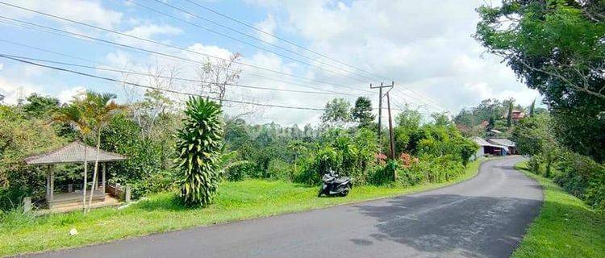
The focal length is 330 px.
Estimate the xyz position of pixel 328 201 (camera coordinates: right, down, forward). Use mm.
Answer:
(953, 2653, 12156)

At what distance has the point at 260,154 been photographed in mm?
24484

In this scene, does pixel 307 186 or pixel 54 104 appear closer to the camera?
pixel 307 186

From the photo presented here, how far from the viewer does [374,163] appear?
18906 millimetres

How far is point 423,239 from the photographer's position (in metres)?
7.29

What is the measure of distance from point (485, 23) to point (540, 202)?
8.81 m

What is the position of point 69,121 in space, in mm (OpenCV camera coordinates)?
(-7543, -248, 10844)

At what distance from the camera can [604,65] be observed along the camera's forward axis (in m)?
8.46

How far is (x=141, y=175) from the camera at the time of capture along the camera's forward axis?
727 inches

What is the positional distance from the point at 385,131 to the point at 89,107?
1092 inches

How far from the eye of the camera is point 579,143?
12.9 m

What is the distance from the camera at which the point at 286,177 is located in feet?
67.2

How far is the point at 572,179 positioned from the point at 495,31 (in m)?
21.7

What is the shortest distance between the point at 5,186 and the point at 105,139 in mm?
5338

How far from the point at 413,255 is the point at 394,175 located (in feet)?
42.1

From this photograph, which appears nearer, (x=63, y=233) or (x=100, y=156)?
(x=63, y=233)

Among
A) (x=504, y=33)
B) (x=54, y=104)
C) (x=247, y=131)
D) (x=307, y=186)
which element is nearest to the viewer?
(x=504, y=33)

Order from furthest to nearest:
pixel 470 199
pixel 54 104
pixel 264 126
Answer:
pixel 264 126, pixel 54 104, pixel 470 199

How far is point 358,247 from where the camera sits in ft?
21.7

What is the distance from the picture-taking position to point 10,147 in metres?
14.1

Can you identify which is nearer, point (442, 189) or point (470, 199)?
point (470, 199)

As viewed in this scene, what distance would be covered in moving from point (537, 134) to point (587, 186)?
21146mm

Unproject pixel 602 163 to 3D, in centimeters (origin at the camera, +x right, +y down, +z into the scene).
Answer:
(1193, 136, 1328)
